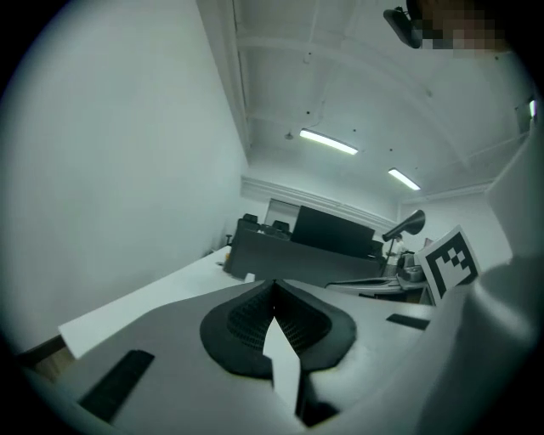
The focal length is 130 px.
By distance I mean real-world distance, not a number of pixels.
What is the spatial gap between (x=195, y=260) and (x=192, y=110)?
6.711ft

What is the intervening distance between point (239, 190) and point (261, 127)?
5.862ft

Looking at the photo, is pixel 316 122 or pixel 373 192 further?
pixel 373 192

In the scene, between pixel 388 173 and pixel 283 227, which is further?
pixel 388 173

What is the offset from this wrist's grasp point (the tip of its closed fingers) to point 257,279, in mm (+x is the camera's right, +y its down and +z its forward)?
(-84, 249, 465)

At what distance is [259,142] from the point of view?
3534mm

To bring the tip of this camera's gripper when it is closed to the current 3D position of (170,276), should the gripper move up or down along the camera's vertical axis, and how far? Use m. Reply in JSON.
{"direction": "down", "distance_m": 0.185}

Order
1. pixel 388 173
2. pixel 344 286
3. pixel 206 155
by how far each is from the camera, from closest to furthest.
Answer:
1. pixel 344 286
2. pixel 206 155
3. pixel 388 173

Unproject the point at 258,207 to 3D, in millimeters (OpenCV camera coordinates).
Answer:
(-408, -243, 3647)

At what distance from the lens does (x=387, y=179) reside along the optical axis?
306.5cm

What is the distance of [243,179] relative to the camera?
330.6cm

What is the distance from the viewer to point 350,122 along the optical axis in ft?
6.727

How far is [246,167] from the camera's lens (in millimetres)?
3477

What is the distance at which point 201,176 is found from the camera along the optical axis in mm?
1510

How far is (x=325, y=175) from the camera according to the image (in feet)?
11.400

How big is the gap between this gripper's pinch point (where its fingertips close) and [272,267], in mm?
505

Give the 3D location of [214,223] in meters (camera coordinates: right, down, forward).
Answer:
(-1.095, 0.129, 2.278)

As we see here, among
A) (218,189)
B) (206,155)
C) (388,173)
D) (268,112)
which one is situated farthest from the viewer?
(388,173)

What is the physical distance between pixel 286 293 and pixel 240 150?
306.7 centimetres

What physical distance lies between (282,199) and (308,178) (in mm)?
932

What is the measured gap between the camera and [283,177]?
3.496m

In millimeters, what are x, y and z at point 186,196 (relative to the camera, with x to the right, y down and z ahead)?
(-1000, -226, 1311)

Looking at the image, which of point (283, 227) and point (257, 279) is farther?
point (283, 227)

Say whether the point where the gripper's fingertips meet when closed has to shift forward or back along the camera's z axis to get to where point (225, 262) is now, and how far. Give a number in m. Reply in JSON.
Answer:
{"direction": "forward", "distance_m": 0.514}

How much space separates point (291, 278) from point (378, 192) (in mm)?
4472

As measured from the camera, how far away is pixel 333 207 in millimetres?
3400

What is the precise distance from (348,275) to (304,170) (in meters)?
3.377
